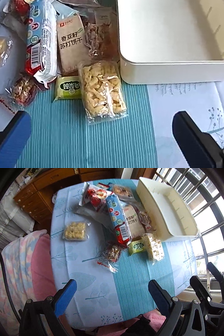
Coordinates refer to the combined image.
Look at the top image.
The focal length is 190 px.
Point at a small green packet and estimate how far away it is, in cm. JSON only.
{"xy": [68, 90], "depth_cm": 31.6}
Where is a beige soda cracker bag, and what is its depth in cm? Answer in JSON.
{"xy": [70, 45], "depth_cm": 35.6}
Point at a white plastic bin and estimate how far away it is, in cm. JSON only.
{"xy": [176, 69], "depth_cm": 27.6}
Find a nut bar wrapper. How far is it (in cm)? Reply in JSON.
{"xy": [20, 90], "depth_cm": 30.0}
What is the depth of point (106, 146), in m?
0.278
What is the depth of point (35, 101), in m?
0.322
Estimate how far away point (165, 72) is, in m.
0.281
